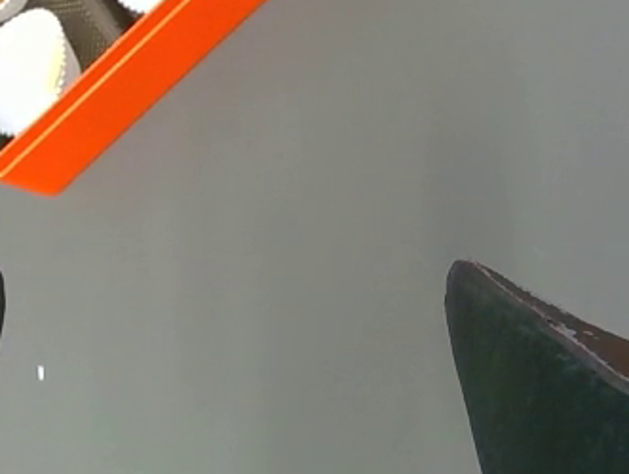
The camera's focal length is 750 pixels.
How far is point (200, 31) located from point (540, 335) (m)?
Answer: Straight line: 0.322 meters.
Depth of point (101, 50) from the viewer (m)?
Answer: Approximately 0.416 meters.
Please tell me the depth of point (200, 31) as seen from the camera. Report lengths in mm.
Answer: Close to 391 millimeters.
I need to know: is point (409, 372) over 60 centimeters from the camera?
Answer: no
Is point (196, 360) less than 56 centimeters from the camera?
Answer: yes
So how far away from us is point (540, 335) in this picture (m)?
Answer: It's roughly 0.109 meters from the lens.
